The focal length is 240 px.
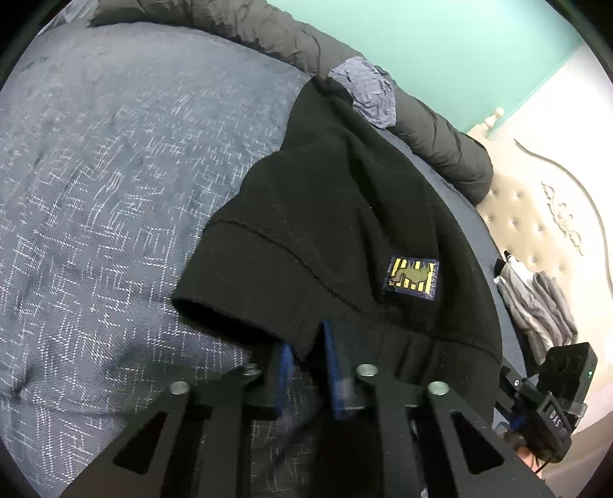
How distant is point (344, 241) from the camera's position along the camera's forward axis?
0.539ft

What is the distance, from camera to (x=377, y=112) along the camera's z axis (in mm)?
632

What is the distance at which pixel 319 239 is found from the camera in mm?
153

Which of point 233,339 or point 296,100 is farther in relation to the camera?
point 296,100

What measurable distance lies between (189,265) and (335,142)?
203 mm

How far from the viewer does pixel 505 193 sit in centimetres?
78.0

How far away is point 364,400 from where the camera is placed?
0.211 feet

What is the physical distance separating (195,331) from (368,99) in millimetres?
780

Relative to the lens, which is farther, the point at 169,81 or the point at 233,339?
the point at 169,81

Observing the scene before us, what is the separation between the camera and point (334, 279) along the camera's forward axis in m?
0.139

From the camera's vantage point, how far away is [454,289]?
132 millimetres

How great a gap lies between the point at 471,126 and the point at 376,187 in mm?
1379

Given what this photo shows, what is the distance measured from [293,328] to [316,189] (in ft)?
0.363

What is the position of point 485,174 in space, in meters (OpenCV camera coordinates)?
(0.793, -0.382, 0.778)

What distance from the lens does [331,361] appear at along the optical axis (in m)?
0.086

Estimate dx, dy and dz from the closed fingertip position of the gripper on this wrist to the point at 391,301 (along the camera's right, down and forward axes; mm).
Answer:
(56, -7, 17)

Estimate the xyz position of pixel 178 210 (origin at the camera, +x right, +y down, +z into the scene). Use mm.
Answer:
(-81, -31, 130)

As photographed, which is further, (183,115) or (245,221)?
(183,115)

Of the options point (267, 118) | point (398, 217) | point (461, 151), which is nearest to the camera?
point (398, 217)

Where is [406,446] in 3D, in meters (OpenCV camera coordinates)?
(0.024, 0.046, 0.041)

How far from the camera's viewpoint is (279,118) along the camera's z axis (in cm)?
28.0

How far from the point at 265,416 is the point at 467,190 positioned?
1133mm

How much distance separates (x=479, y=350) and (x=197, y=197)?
8.10 inches

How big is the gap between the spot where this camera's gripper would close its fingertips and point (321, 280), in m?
0.025

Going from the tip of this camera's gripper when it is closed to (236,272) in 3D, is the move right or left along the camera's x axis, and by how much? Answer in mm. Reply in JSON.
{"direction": "left", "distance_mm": 33}

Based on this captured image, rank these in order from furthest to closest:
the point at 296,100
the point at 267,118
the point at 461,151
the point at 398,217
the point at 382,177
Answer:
the point at 461,151 → the point at 296,100 → the point at 267,118 → the point at 382,177 → the point at 398,217

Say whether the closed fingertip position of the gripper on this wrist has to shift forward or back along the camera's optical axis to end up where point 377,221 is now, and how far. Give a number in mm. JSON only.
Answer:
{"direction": "forward", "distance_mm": 50}
